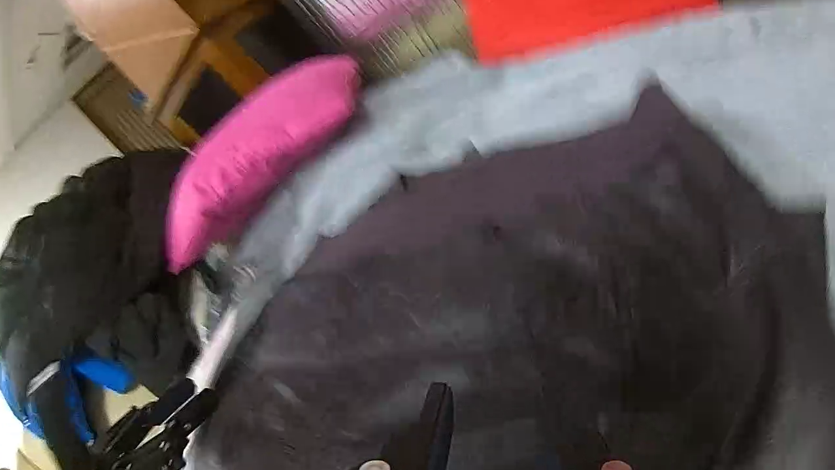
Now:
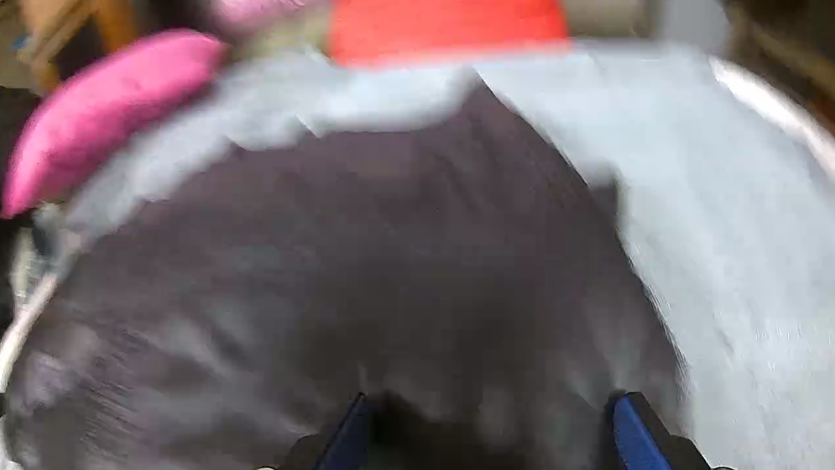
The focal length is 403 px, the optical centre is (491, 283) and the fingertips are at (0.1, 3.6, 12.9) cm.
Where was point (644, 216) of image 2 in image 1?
out of view
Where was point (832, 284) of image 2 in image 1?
out of view
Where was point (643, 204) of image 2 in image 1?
out of view
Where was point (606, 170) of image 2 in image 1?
[801, 186]
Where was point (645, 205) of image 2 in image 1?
out of view
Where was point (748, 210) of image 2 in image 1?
out of view
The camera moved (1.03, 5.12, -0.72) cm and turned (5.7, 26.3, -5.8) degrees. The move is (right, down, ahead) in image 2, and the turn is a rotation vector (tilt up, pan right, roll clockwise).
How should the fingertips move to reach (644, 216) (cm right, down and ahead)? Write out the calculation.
In image 1: out of view, so can't triangulate
Estimated depth ≈ 23.5 cm
Right of the camera ≈ 9.5 cm
Down from the camera ≈ -4.2 cm
From the fingertips = (right, down, depth) − fingertips = (9.5, -4.2, 23.5) − (0.1, 3.6, 12.9) = (9.4, -7.8, 10.6) cm
Between the fingers? no
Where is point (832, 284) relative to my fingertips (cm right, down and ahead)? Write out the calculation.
In image 1: out of view, so can't triangulate
Estimated depth ≈ 19.6 cm
Right of the camera ≈ 22.8 cm
Down from the camera ≈ 0.0 cm
From the fingertips = (right, down, depth) − fingertips = (22.8, 0.0, 19.6) − (0.1, 3.6, 12.9) = (22.7, -3.6, 6.7) cm
Between the fingers? no
